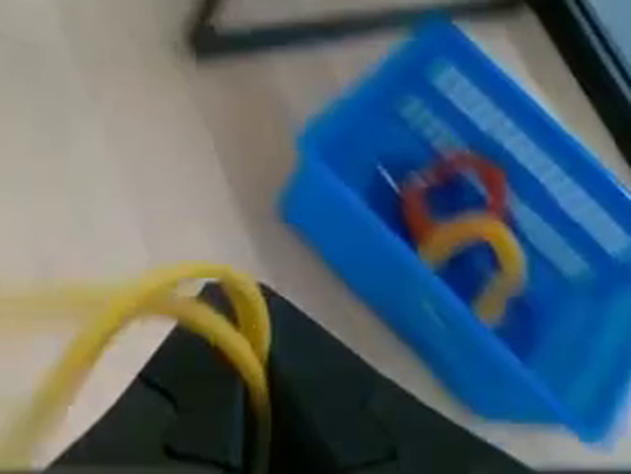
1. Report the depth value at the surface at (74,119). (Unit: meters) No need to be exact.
approx. 0.30 m
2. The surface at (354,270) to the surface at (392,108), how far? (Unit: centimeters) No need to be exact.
approx. 9 cm
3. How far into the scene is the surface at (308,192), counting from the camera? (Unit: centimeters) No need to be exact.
approx. 30 cm
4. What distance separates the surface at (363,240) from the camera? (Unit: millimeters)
approx. 294 mm
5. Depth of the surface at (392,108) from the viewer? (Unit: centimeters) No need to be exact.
approx. 37 cm
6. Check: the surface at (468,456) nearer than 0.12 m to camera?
yep
